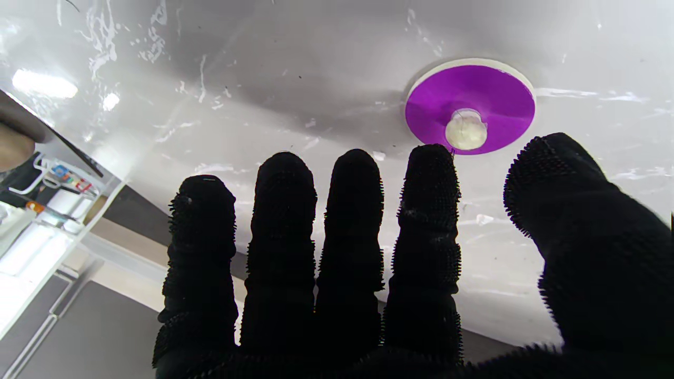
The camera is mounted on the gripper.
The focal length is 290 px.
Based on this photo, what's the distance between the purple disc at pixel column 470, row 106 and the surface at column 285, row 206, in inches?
2.8 in
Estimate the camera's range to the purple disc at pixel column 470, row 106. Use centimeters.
9.9 cm
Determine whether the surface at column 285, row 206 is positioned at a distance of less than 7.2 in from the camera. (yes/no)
Yes
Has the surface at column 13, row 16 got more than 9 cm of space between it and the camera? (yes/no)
Yes
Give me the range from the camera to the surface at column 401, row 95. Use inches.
4.3 in
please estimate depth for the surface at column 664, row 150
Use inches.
3.6 in
